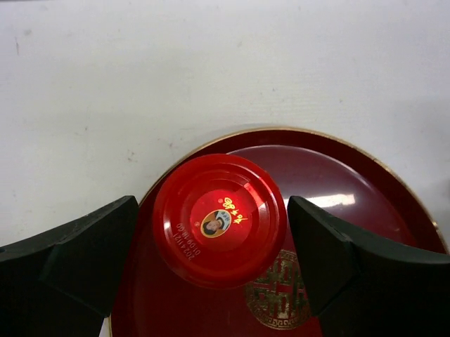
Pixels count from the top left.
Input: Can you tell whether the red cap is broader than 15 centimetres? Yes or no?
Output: no
